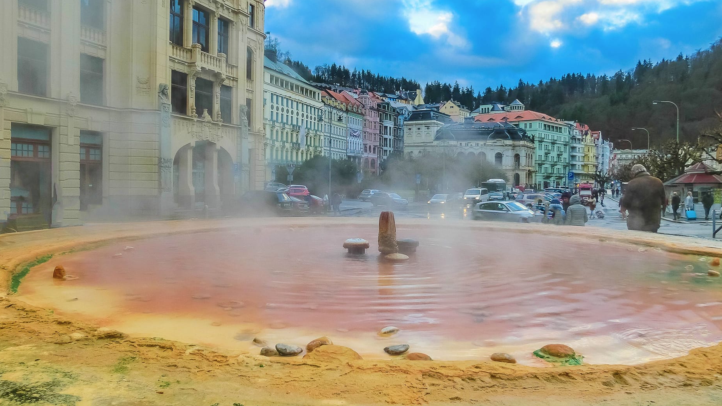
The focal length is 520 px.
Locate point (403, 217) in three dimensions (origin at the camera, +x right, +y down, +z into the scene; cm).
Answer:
(178, 62, 2179)

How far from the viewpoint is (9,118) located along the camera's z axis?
17.6m

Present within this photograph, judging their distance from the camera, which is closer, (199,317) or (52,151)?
(199,317)

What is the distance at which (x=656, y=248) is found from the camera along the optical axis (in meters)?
11.5

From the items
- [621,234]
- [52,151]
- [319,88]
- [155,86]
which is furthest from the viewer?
[319,88]

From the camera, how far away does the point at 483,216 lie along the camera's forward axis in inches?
835

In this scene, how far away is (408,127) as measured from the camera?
7186cm

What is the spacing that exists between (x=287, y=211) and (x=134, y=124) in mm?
8154

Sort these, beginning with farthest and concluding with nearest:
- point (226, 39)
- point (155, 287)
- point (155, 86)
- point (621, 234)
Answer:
point (226, 39) > point (155, 86) > point (621, 234) > point (155, 287)

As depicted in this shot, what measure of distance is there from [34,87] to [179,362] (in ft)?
61.5

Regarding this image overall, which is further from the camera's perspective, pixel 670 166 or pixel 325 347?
pixel 670 166

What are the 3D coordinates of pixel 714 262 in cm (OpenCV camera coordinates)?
(657, 111, 965)

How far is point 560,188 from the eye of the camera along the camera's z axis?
70.5 meters

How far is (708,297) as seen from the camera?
709cm

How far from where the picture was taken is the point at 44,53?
18.9 m

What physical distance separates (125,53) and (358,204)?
21.4 metres

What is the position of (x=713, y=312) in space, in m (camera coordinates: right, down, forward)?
(4.26, 1.32, 6.28)

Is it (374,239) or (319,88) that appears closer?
(374,239)

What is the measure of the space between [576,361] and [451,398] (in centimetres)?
167

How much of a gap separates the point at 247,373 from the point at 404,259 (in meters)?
6.67

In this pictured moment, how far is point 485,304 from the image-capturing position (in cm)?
659

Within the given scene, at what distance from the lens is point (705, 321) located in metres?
5.88

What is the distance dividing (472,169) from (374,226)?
2799cm
